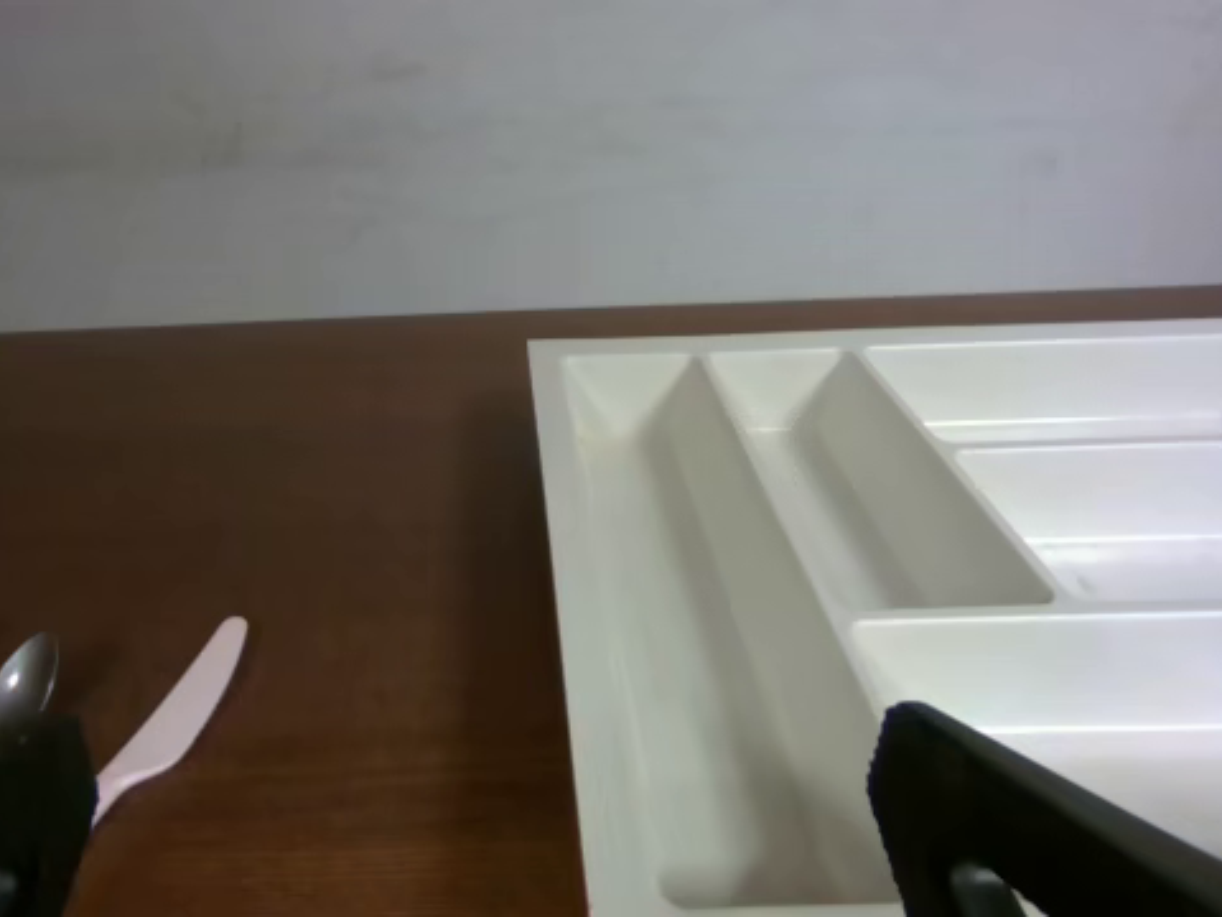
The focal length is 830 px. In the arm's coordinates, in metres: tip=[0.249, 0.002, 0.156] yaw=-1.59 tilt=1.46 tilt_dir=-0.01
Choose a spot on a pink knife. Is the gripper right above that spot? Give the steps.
Pink knife: at (171, 727)
Spot straight below the gripper: below the picture
Gap right in the picture ≈ -0.122 m
Gap up in the picture ≈ 0.142 m
Picture right, in the arm's axes = (cos(yaw), sin(yaw)) = (cos(-1.59), sin(-1.59)) = (-0.019, -1.000)
Picture up, in the arm's axes = (-sin(yaw), cos(yaw)) = (1.000, -0.019)
Move = gap right * picture right + gap up * picture up = -0.122 * (-0.019, -1.000) + 0.142 * (1.000, -0.019) = (0.144, 0.119) m
New position = tip + move = (0.249, 0.002) + (0.144, 0.119) = (0.393, 0.121) m
Length of the move = sqrt(0.144^2 + 0.119^2) = 0.187 m
Lined up (within 0.02 m)? 0.187 >= 0.02, so no
